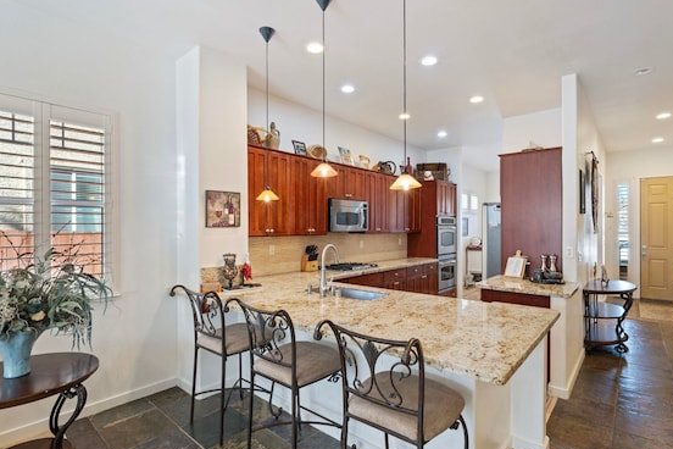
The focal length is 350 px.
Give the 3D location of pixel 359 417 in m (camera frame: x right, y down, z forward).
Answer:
(0.11, 0.89, 1.61)

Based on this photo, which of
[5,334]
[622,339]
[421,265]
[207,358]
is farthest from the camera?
[421,265]

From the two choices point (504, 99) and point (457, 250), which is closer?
point (504, 99)

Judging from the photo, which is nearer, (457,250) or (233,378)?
(233,378)

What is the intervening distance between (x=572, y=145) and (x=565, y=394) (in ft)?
7.56

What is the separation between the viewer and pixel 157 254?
10.5 ft

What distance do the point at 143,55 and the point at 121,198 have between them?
4.16 feet

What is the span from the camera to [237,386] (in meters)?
3.15

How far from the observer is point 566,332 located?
2997mm

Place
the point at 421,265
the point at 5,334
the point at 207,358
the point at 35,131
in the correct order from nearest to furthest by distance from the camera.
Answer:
the point at 5,334
the point at 35,131
the point at 207,358
the point at 421,265

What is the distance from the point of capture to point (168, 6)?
8.53 feet

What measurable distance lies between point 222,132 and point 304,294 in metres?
1.64

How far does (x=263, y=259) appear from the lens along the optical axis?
4235mm

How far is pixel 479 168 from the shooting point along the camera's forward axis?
913 centimetres

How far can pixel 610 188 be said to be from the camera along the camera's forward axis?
6970 mm

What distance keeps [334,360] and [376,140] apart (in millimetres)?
4462

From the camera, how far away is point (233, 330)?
8.80 feet

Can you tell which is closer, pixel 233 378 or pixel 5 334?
pixel 5 334

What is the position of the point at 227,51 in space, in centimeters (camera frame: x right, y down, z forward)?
(-97, -154, 322)

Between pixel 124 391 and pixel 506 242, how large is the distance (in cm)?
401

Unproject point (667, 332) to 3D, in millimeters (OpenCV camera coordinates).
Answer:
(4455, 1453, 4551)

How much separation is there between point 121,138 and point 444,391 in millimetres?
3089

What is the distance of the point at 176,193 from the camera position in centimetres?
330
